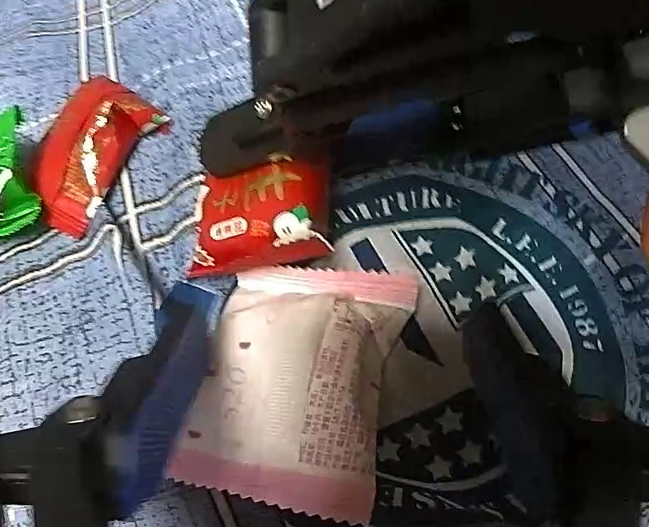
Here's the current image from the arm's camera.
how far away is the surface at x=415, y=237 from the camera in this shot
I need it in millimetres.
about 150 millimetres
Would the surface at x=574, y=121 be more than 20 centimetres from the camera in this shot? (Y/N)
N
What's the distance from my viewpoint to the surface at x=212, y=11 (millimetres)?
about 220 millimetres
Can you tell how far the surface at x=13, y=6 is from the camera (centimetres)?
about 23.8 centimetres
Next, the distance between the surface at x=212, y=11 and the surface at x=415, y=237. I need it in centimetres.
about 16.1 centimetres
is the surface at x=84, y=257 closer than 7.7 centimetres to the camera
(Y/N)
N
